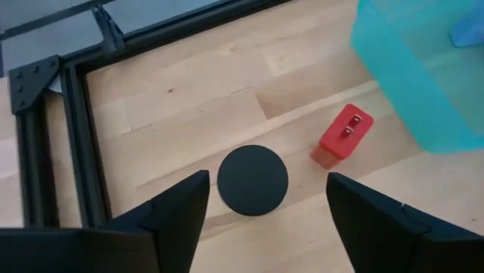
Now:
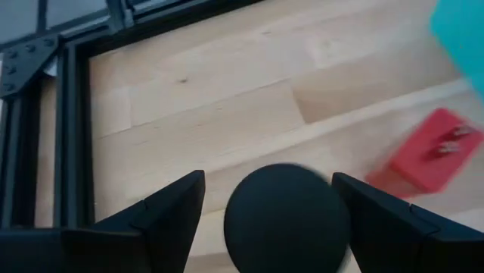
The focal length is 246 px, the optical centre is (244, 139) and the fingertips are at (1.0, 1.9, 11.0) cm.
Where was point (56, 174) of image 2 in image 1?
[75, 172]
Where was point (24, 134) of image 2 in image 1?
[40, 142]
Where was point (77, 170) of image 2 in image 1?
[92, 167]
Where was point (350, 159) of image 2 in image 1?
[299, 142]
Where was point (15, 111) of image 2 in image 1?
[29, 123]
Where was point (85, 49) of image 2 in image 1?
[81, 67]
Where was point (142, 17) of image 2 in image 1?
[130, 39]
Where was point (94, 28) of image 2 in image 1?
[89, 49]
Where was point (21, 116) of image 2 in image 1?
[35, 127]
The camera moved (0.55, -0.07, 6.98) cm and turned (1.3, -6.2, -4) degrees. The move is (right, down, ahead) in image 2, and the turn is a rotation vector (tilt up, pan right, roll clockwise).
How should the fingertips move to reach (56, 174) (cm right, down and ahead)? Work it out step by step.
Match in image 1: (75, 172)
Lens distortion: small
Without the rotation = (75, 172) rotated by (-1.3, 6.2, 4) degrees = (109, 165)
Shift in x = 109 - 56 = 53 px
Pixels from centre = 109 - 244 = -135 px
Depth = (focal length · move right - pixels from centre · move ahead) / shift = (246 · 0.55 - (-135) · 6.98) / 53 = (135.3 - (-942.3)) / 53 = 1077.6 / 53 = 20.3 cm
Right of the camera ≈ -15.7 cm
Down from the camera ≈ 3.0 cm
Offset = (right, down, depth) - fingertips = (-15.7, 3.0, 20.3) - (1.0, 1.9, 11.0) = (-16.7, 1.1, 9.3) cm
Between the fingers? no
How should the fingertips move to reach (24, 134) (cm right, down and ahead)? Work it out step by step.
Match in image 1: (40, 142)
Lens distortion: small
Without the rotation = (40, 142) rotated by (-1.3, 6.2, 4) degrees = (81, 135)
Shift in x = 81 - 24 = 57 px
Pixels from centre = 81 - 244 = -163 px
Depth = (focal length · move right - pixels from centre · move ahead) / shift = (246 · 0.55 - (-163) · 6.98) / 57 = (135.3 - (-1137.74)) / 57 = 1273.04 / 57 = 22.3 cm
Right of the camera ≈ -20.2 cm
Down from the camera ≈ -0.4 cm
Offset = (right, down, depth) - fingertips = (-20.2, -0.4, 22.3) - (1.0, 1.9, 11.0) = (-21.2, -2.3, 11.3) cm
Between the fingers? no
